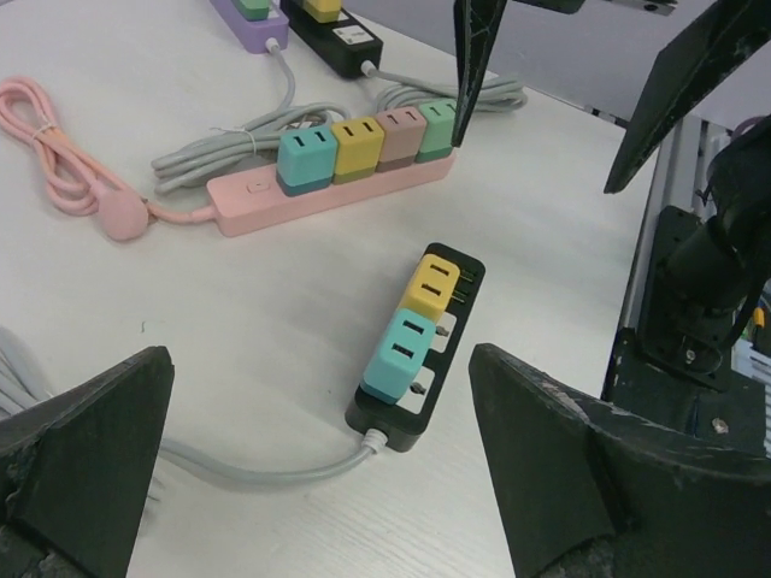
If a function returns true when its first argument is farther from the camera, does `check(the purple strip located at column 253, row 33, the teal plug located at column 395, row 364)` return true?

yes

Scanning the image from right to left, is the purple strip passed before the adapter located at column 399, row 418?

no

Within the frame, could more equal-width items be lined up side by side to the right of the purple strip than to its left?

yes

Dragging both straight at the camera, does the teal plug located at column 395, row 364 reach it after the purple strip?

no

